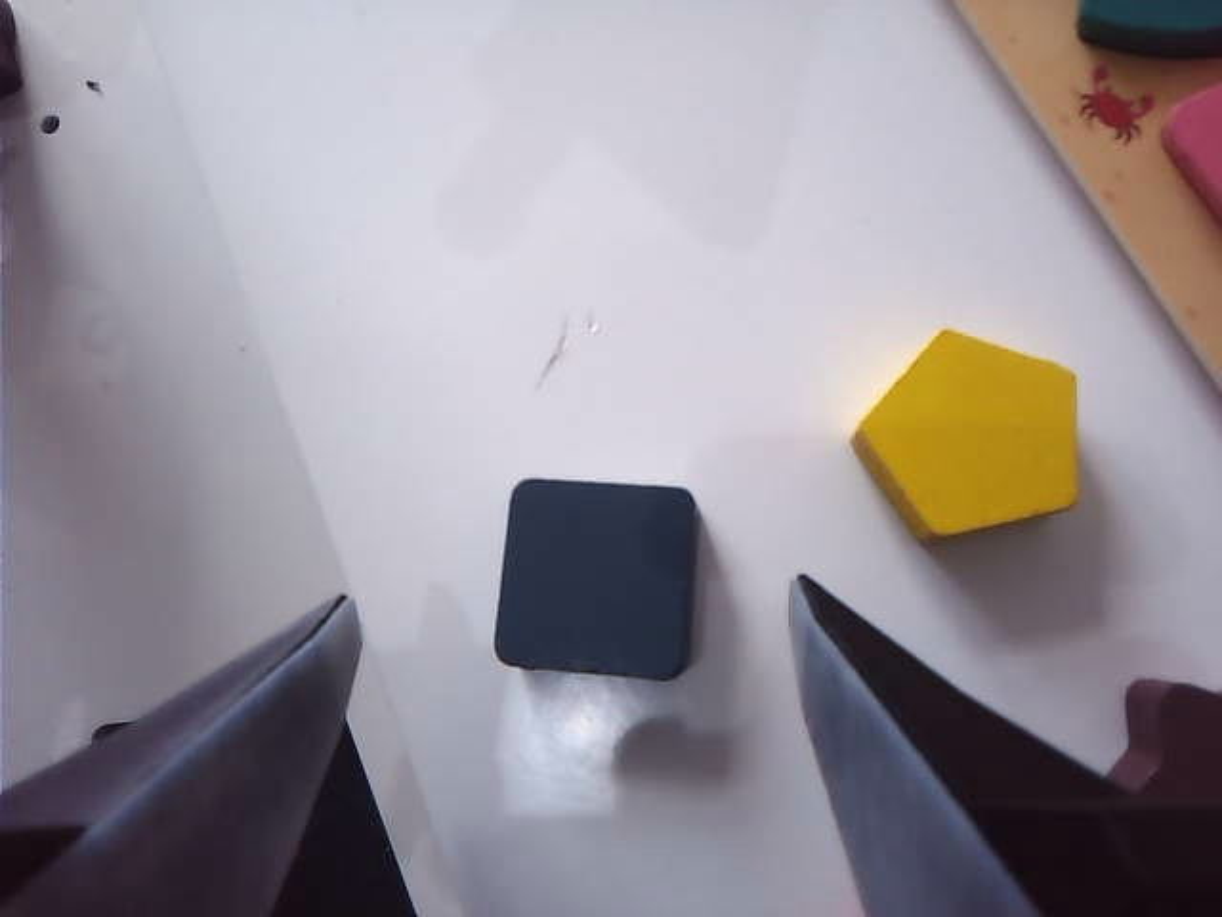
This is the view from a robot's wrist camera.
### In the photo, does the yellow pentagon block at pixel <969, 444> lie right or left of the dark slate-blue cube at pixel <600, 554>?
Right.

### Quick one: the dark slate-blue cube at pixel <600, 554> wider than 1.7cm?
Yes.

